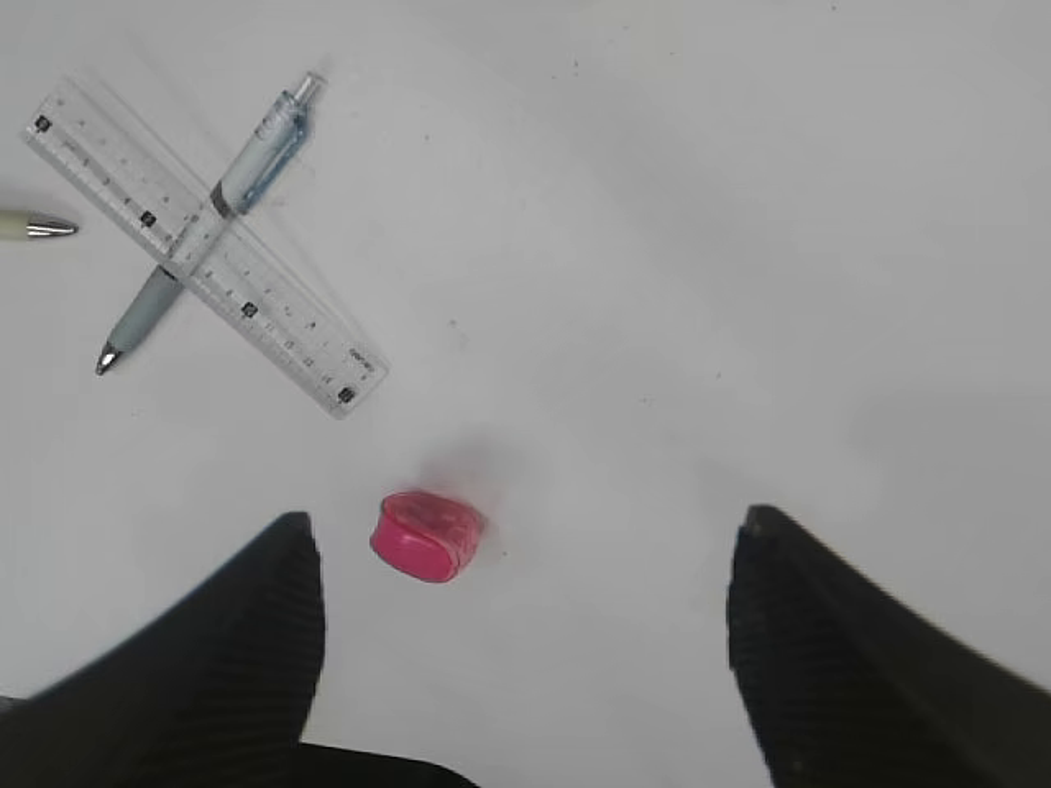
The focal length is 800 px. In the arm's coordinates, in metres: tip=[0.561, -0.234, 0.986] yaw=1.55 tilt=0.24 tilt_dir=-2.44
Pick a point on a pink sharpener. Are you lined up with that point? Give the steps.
Pink sharpener: pixel (429, 534)
Spot straight below the gripper: (591, 305)
Error right in the picture ≈ -0.056 m
Error up in the picture ≈ -0.080 m
Picture right, in the arm's axes = (cos(yaw), sin(yaw)) = (cos(1.55), sin(1.55)) = (0.021, 1.000)
Picture up, in the arm's axes = (-sin(yaw), cos(yaw)) = (-1.000, 0.021)
Move = error right * picture right + error up * picture up = -0.056 * (0.021, 1.000) + (-0.080) * (-1.000, 0.021) = (0.079, -0.058) m
New position = tip + move = (0.561, -0.234) + (0.079, -0.058) = (0.640, -0.292) m
Distance to move = sqrt(0.079^2 + (-0.058)^2) = 0.098 m
Lined up (within 0.02 m)? 0.098 >= 0.02, so no
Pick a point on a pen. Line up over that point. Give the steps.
Pen: pixel (283, 132)
Spot straight below the gripper: (591, 305)
Error right in the picture ≈ -0.116 m
Error up in the picture ≈ 0.064 m
Picture right, in the arm's axes = (cos(yaw), sin(yaw)) = (cos(1.55), sin(1.55)) = (0.021, 1.000)
Picture up, in the arm's axes = (-sin(yaw), cos(yaw)) = (-1.000, 0.021)
Move = error right * picture right + error up * picture up = -0.116 * (0.021, 1.000) + 0.064 * (-1.000, 0.021) = (-0.066, -0.115) m
New position = tip + move = (0.561, -0.234) + (-0.066, -0.115) = (0.495, -0.349) m
Distance to move = sqrt((-0.066)^2 + (-0.115)^2) = 0.133 m
Lined up to begin with (within 0.02 m)? 0.133 >= 0.02, so no
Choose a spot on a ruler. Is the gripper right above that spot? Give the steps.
Ruler: pixel (82, 130)
Spot straight below the gripper: (591, 305)
Error right in the picture ≈ -0.191 m
Error up in the picture ≈ 0.064 m
Picture right, in the arm's axes = (cos(yaw), sin(yaw)) = (cos(1.55), sin(1.55)) = (0.021, 1.000)
Picture up, in the arm's axes = (-sin(yaw), cos(yaw)) = (-1.000, 0.021)
Move = error right * picture right + error up * picture up = -0.191 * (0.021, 1.000) + 0.064 * (-1.000, 0.021) = (-0.068, -0.190) m
New position = tip + move = (0.561, -0.234) + (-0.068, -0.190) = (0.493, -0.424) m
Distance to move = sqrt((-0.068)^2 + (-0.190)^2) = 0.202 m
Lined up (within 0.02 m)? 0.202 >= 0.02, so no
